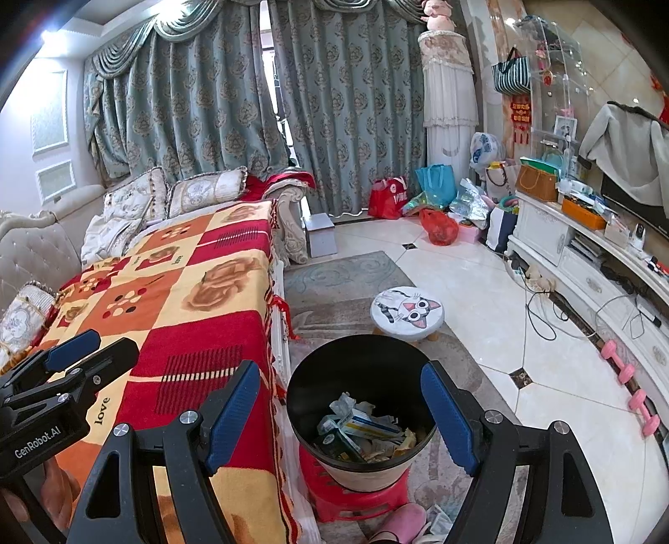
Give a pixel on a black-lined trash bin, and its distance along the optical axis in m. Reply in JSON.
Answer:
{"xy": [360, 377], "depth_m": 0.413}

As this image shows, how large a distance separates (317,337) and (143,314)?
692 millimetres

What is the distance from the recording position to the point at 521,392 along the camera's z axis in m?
0.703

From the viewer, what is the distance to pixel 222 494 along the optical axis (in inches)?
7.29

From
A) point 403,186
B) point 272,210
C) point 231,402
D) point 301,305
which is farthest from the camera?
point 403,186

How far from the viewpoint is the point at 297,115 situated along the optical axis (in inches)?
63.58

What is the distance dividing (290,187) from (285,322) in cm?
79.9

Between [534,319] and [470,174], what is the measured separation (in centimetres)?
140.9

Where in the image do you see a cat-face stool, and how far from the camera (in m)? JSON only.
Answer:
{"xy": [408, 312], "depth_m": 0.866}

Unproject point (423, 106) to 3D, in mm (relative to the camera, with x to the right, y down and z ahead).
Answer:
(767, -1684, 1716)

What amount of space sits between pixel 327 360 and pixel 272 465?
7.10 inches

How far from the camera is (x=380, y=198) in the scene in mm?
2006

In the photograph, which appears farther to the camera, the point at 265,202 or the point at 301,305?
the point at 301,305

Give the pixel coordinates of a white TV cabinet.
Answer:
(586, 268)

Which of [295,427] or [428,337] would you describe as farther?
[428,337]

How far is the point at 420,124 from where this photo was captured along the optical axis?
182.9 cm

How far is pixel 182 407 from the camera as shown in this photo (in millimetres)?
272

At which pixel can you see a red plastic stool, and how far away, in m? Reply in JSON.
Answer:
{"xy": [347, 498], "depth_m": 0.373}

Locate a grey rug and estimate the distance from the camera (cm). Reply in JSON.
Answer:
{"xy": [339, 276], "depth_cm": 138.9}

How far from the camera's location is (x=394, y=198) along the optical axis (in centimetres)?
199.3

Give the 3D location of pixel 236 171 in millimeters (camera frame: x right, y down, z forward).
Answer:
(-702, -882, 1561)

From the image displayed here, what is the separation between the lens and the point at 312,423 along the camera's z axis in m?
0.367
